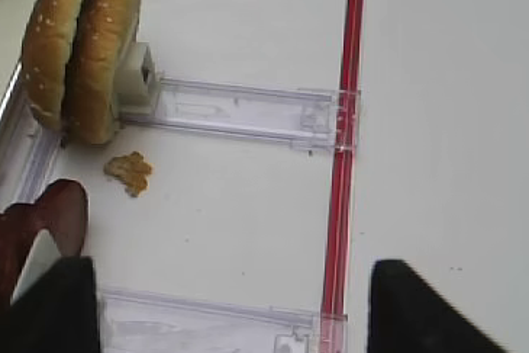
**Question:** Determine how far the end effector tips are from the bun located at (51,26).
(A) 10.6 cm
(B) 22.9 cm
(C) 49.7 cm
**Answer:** B

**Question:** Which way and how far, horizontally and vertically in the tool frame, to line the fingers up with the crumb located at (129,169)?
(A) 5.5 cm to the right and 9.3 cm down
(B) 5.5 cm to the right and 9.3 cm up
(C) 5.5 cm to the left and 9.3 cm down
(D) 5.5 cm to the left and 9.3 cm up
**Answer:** C

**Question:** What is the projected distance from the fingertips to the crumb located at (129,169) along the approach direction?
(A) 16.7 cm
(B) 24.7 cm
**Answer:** B

